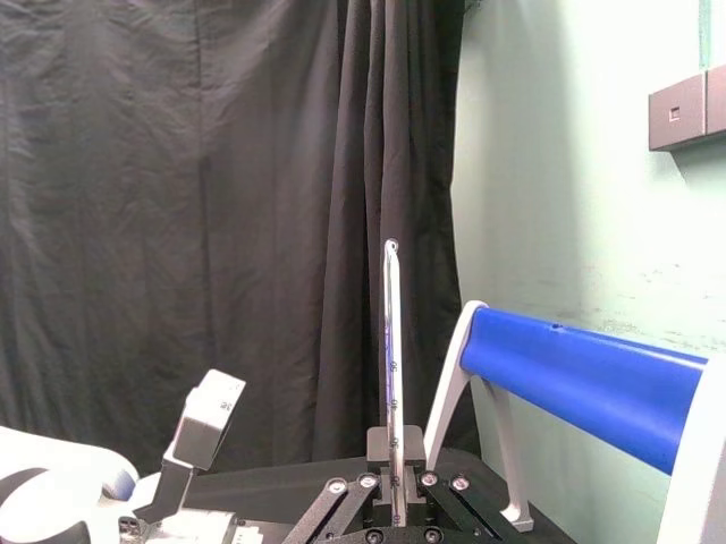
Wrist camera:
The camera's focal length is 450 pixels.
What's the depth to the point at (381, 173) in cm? approximately 95.8 centimeters
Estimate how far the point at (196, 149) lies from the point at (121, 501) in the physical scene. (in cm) approximately 104.0 centimeters
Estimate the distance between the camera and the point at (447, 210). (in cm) approximately 102.8 centimeters
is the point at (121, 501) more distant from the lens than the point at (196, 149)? no
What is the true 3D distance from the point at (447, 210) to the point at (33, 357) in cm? approximately 119.3 centimeters
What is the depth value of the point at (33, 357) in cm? approximately 123.1 centimeters
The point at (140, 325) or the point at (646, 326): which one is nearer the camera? the point at (646, 326)
